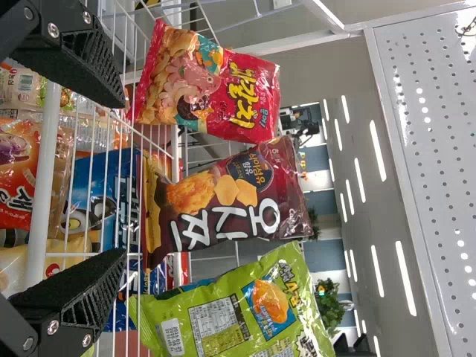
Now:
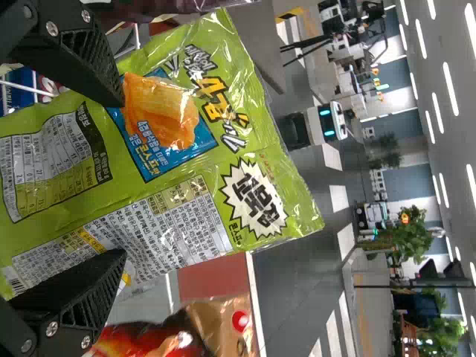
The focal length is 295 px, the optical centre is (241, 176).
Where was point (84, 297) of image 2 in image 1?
on the gripper
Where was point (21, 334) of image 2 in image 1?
on the gripper
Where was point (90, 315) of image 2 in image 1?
on the gripper
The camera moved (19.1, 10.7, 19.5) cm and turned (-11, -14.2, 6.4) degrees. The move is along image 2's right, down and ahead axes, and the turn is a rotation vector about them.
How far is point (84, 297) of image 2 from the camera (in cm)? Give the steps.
Same point in image 1: it moves with the camera, so can't triangulate
Estimated depth: about 11.0 cm
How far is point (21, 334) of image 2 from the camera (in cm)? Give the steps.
Same point in image 1: it moves with the camera, so can't triangulate
Estimated depth: about 7.8 cm
